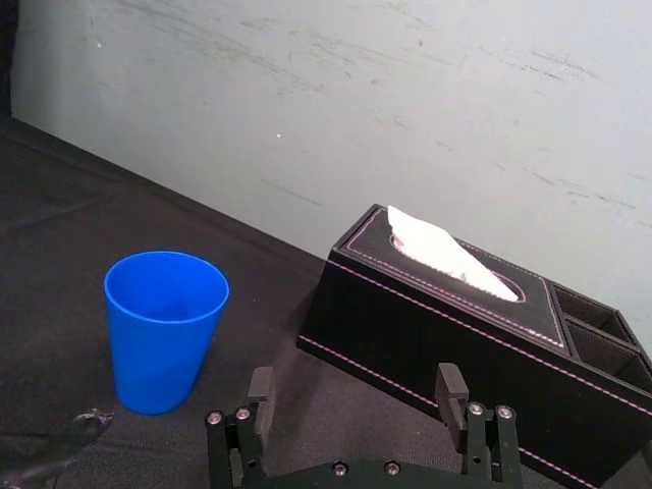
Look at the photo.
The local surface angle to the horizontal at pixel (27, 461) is 0 degrees.
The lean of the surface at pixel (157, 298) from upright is 7 degrees.
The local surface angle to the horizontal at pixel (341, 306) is 89 degrees.
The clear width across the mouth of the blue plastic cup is 6 centimetres.
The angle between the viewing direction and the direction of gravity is 63 degrees.
